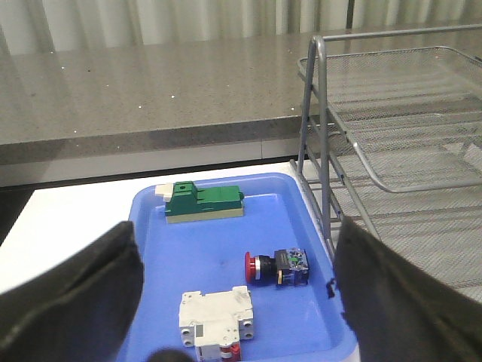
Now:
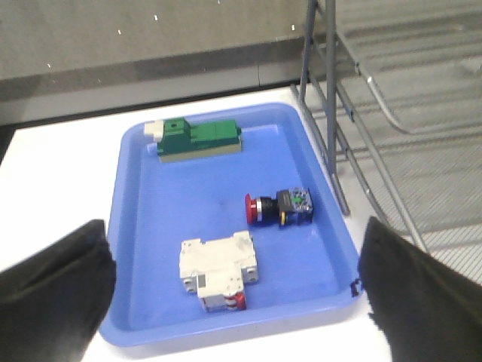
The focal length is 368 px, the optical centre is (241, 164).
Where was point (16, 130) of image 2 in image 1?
[35, 190]
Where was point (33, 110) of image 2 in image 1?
[54, 171]
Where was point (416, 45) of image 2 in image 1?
[398, 125]
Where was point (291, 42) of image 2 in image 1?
[290, 121]
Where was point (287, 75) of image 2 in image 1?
[287, 151]
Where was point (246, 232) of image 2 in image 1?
[244, 287]
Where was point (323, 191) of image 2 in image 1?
[318, 253]
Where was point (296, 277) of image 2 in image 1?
[291, 335]
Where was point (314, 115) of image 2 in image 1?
[311, 185]
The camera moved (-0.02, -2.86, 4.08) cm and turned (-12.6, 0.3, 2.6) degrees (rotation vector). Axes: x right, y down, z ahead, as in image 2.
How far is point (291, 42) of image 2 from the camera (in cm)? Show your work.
Same point in image 1: (290, 121)
Lens distortion: small
Corrected for the turn = (290, 121) rotated by (12.6, -0.3, -2.6) degrees = (287, 33)
Shift in y = 33 - 42 = -9 px, too small to triangulate
Depth by eye: about 57.7 cm
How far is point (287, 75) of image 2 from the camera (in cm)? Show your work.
Same point in image 1: (287, 151)
Lens distortion: small
Corrected for the turn = (287, 151) rotated by (12.6, -0.3, -2.6) degrees = (284, 66)
Shift in y = 66 - 75 = -9 px, too small to triangulate
Depth by eye: about 62.4 cm
